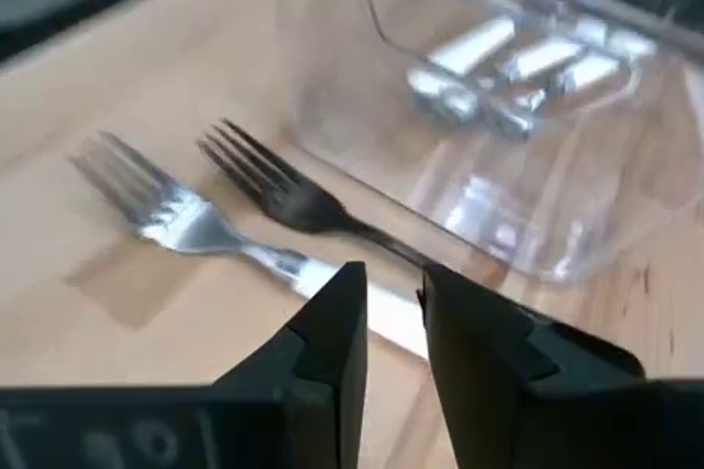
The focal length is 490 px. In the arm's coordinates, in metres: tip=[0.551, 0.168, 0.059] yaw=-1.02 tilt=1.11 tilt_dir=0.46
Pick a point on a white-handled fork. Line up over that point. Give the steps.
White-handled fork: at (187, 219)
Where the gripper would land: (357, 383)
Gap right in the picture ≈ -0.063 m
Gap up in the picture ≈ 0.053 m
Picture right, in the arm's axes = (cos(yaw), sin(yaw)) = (cos(-1.02), sin(-1.02)) = (0.523, -0.852)
Picture up, in the arm's axes = (-sin(yaw), cos(yaw)) = (0.852, 0.523)
Move = gap right * picture right + gap up * picture up = -0.063 * (0.523, -0.852) + 0.053 * (0.852, 0.523) = (0.012, 0.081) m
Target = tip + move = (0.551, 0.168) + (0.012, 0.081) = (0.563, 0.249) m
Distance to move = sqrt(0.012^2 + 0.081^2) = 0.082 m
Lined up before moving (within 0.02 m)? 0.082 >= 0.02, so no
